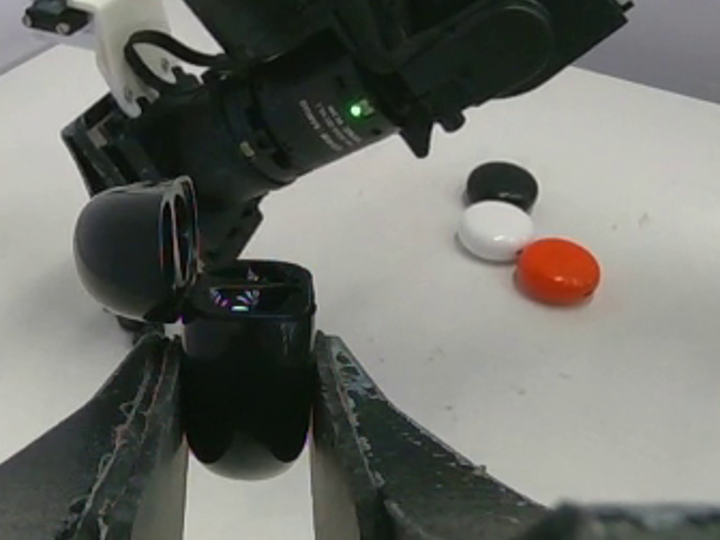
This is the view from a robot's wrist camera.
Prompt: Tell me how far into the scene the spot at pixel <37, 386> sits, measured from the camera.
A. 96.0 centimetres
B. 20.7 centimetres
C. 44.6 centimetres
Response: C

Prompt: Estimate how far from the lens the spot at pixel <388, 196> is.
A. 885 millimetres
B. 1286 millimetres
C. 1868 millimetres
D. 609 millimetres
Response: D

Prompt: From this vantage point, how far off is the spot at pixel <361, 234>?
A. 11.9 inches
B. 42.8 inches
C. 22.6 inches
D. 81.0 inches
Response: C

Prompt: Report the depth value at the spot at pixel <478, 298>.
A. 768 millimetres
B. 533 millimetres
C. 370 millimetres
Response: B

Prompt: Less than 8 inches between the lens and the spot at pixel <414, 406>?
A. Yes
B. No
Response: B

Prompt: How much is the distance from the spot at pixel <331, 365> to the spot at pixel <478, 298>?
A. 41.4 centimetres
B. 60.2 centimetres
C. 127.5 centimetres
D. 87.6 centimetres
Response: A

